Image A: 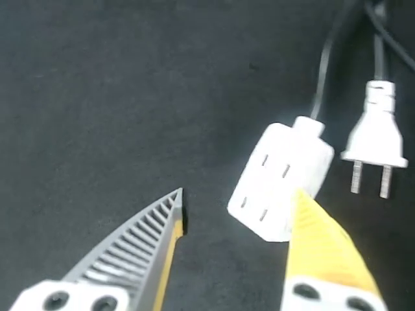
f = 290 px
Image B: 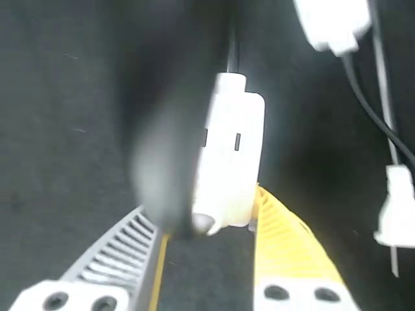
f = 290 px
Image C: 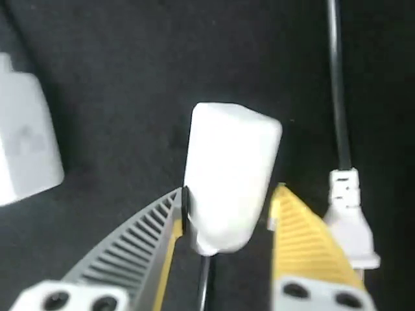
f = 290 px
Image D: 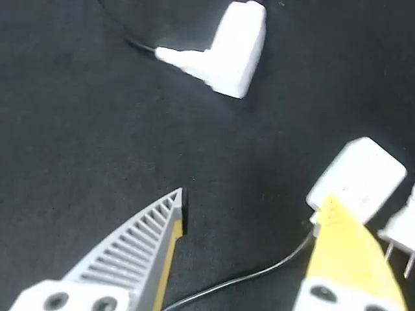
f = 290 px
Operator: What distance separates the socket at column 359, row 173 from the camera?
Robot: Maybe 16.1 cm.
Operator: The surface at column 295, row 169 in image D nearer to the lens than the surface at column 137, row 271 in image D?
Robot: No.
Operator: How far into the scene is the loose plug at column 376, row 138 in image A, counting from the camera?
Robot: It's about 13.4 cm away.
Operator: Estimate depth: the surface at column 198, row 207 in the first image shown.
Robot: 16.5 cm from the camera.
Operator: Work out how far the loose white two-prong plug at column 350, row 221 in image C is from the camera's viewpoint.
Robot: I'd say 11.5 cm.
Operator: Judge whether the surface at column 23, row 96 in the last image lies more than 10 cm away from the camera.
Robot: Yes.
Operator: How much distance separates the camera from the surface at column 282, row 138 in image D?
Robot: Close to 18.8 cm.
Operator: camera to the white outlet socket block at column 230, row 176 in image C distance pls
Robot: 10.9 cm or so.
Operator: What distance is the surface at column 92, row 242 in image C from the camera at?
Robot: Its depth is about 13.7 cm.
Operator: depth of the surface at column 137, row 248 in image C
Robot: The surface at column 137, row 248 in image C sits about 9.3 cm away.
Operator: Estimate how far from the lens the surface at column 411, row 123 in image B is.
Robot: I'd estimate 16.1 cm.
